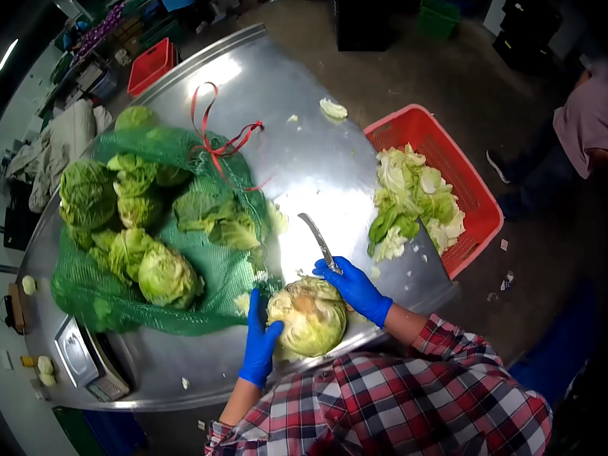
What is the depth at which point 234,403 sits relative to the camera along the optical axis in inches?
11.93

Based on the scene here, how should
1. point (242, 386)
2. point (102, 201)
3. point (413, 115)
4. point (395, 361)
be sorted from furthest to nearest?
point (413, 115) > point (102, 201) > point (242, 386) > point (395, 361)

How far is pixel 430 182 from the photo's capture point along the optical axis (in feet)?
2.794

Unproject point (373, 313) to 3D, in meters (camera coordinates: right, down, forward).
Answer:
(0.112, 0.135, 0.343)

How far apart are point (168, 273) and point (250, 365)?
248 millimetres

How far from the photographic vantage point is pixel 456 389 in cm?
15.2

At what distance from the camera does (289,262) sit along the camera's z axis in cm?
50.5

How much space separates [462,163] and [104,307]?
1185mm

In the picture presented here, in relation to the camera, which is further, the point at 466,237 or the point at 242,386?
the point at 466,237

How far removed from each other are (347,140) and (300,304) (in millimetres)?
395

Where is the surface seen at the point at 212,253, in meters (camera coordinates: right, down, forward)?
(-0.212, 0.060, 0.513)

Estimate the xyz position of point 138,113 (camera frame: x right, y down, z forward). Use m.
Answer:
(-0.465, -0.324, 0.479)

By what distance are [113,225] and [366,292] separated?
0.625 m

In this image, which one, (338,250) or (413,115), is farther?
(413,115)

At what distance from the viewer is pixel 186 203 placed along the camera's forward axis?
52.9 cm

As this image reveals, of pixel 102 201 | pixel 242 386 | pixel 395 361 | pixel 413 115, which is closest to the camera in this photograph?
pixel 395 361

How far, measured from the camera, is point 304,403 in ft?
0.692

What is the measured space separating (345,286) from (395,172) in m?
0.307

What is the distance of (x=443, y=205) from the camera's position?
0.836m

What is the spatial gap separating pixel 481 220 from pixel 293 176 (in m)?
0.748

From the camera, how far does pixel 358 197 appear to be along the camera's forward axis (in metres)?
0.513

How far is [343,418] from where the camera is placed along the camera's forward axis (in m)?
0.177
